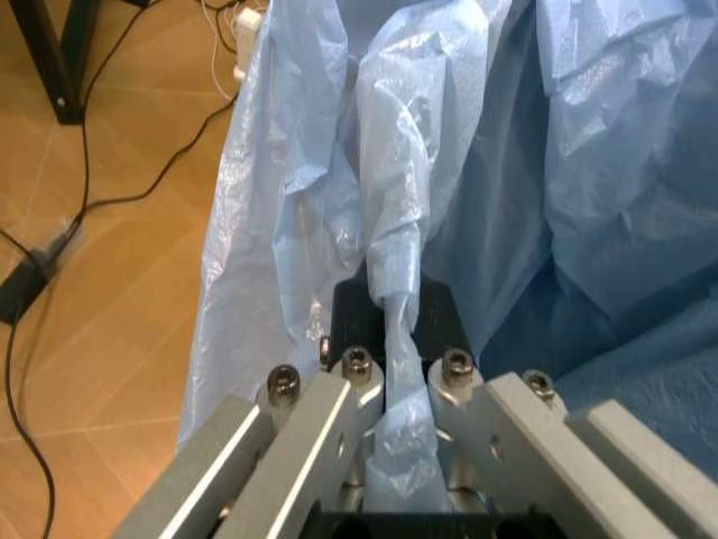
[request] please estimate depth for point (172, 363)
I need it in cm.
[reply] It's 78.2 centimeters away.
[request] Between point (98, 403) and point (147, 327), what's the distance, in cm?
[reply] Somewhere around 14.3 centimeters.
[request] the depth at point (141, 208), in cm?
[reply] Close to 92.5 centimeters.
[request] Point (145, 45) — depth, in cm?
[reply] Point (145, 45) sits about 118.2 centimeters away.
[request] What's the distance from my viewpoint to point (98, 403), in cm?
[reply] About 71.9 centimeters from the camera.
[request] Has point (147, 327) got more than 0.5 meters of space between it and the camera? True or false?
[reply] true
